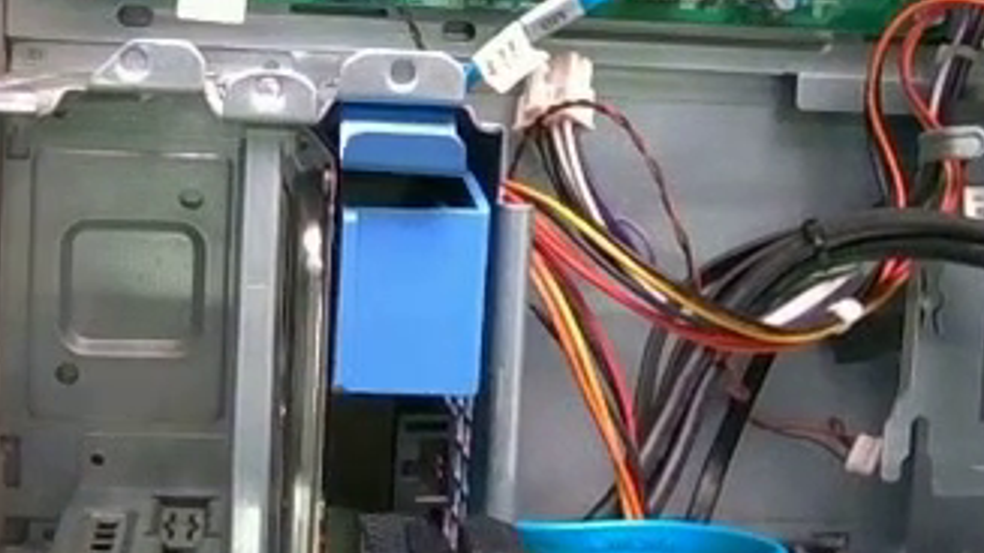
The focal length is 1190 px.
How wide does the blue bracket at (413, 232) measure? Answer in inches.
0.8

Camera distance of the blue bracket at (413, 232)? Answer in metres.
0.165

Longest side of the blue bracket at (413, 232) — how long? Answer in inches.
1.6

